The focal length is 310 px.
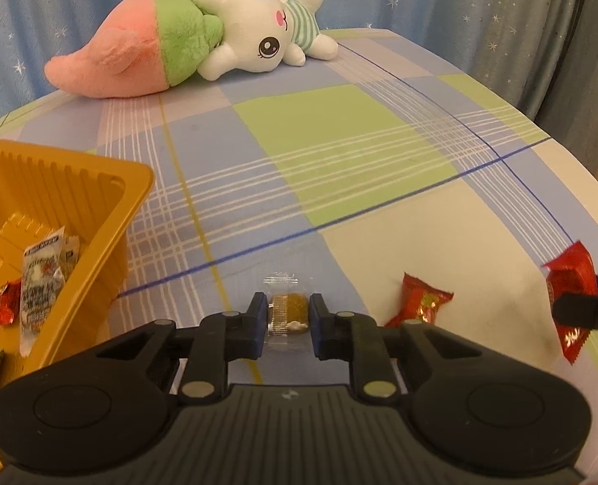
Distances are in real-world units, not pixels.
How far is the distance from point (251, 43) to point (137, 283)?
278 millimetres

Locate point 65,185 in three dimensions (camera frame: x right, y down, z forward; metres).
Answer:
(-0.143, -0.033, 0.149)

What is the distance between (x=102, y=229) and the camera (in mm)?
116

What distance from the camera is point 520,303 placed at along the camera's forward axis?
0.569ft

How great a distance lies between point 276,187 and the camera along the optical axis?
22.4 cm

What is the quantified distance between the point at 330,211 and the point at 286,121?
0.115m

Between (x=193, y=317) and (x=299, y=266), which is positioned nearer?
(x=193, y=317)

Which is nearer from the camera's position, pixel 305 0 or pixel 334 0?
pixel 305 0

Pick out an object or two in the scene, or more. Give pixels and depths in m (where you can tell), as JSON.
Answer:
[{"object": "checked bench", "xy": [339, 137], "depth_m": 0.263}, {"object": "clear-wrapped amber jelly snack", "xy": [287, 313]}, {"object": "ribbed yellow plastic tray", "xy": [40, 195], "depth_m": 0.164}]

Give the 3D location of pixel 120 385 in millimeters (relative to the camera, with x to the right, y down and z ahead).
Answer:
(-40, 33, 56)

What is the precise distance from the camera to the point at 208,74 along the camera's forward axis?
303 millimetres

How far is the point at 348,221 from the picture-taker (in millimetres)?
209

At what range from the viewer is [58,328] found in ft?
0.293

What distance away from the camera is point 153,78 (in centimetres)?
26.8

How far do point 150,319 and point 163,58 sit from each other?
0.251 m

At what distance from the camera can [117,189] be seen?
0.139 meters

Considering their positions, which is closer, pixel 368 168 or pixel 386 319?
pixel 386 319

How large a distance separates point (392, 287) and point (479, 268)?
7.0 centimetres
